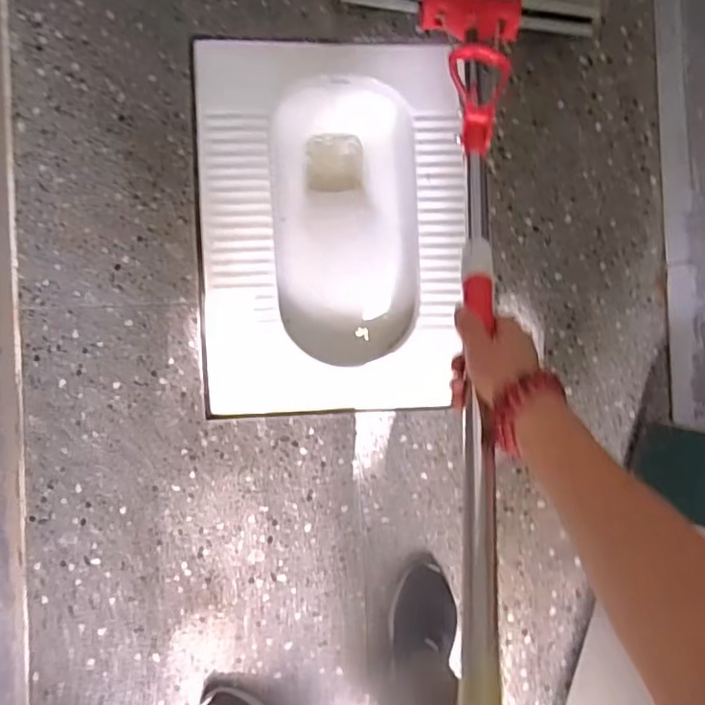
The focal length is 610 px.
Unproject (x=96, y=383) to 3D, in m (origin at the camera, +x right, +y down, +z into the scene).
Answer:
(-0.371, 0.045, 0.884)

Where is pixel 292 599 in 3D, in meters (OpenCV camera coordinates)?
(-0.089, 0.368, 0.910)

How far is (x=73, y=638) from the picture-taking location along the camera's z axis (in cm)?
87.8

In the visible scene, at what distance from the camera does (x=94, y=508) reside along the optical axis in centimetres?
88.2

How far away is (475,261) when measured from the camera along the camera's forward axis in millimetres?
590

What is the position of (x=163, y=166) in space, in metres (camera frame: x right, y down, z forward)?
(-0.279, -0.275, 0.901)

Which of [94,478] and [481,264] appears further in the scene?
[94,478]

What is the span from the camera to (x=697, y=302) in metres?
0.93

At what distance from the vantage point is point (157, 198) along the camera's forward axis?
0.90 m

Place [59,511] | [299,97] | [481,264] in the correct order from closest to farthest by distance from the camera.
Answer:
1. [481,264]
2. [59,511]
3. [299,97]

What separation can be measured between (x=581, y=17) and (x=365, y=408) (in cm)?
67.9

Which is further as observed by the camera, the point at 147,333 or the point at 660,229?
the point at 660,229

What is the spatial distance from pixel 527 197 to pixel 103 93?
0.66 m

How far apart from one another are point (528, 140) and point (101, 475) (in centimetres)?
83.6

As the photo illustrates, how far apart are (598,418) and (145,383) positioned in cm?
70.6

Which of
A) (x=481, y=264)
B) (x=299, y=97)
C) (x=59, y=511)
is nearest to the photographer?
(x=481, y=264)

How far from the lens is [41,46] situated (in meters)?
0.89

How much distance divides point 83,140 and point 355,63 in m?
0.42

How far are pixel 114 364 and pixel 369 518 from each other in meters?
0.44

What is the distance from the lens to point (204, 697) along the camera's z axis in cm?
89.2

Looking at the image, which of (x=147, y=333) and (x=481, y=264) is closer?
(x=481, y=264)

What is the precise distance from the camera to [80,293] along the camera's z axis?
88.6 cm

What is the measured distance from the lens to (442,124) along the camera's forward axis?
37.41 inches
